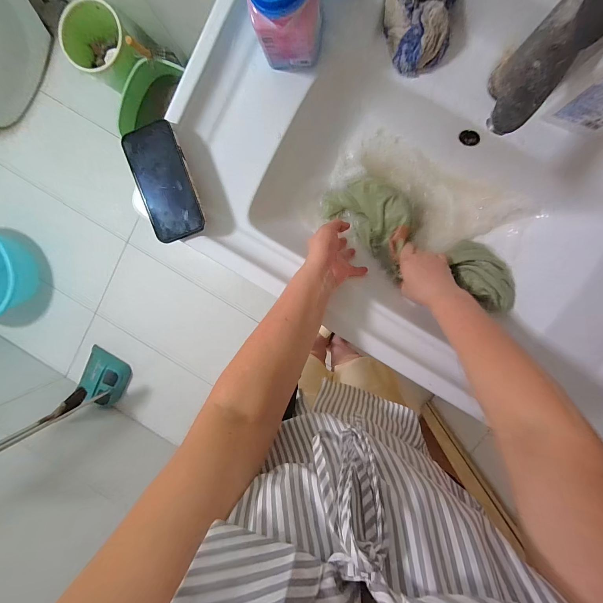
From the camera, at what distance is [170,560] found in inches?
6.81

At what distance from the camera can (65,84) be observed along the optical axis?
133.4cm

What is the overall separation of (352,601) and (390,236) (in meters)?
0.46

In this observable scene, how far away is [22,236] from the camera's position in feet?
4.52

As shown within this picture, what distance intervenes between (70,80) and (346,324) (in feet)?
5.98

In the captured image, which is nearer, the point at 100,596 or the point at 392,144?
the point at 100,596

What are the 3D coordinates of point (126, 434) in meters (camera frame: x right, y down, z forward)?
(-0.850, 0.646, 1.378)

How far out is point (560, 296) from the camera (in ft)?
1.46

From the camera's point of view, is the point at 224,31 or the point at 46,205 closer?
the point at 224,31

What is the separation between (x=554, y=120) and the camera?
0.38m

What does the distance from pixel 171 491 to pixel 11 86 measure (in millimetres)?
1874

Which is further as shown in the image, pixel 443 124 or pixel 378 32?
pixel 443 124

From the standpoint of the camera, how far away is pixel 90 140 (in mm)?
1337

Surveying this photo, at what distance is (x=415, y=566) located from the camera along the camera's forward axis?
0.586 ft

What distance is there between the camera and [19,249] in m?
1.35

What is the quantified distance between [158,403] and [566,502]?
65.67 inches

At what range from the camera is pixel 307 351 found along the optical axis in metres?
0.36

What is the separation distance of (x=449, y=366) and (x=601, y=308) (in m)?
0.25

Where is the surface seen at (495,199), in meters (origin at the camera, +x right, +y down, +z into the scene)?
(0.333, -0.175, 0.486)

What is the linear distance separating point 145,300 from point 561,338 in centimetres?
162.9

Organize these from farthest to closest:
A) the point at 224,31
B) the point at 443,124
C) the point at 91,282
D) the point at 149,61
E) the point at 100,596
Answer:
the point at 91,282
the point at 149,61
the point at 443,124
the point at 224,31
the point at 100,596

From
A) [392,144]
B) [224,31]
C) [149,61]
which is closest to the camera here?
[224,31]

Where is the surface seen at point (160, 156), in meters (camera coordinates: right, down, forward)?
(-0.206, -0.213, 0.416)
